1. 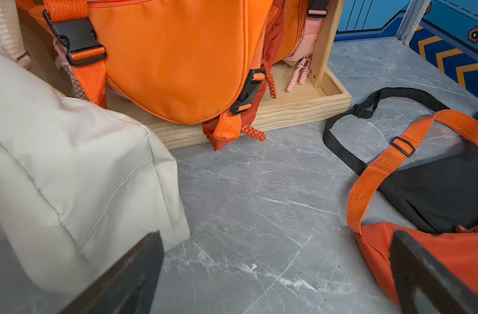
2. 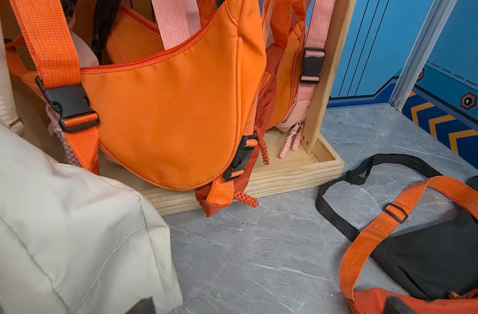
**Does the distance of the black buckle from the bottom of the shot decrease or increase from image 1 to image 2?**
decrease

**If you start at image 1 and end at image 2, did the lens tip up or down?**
up

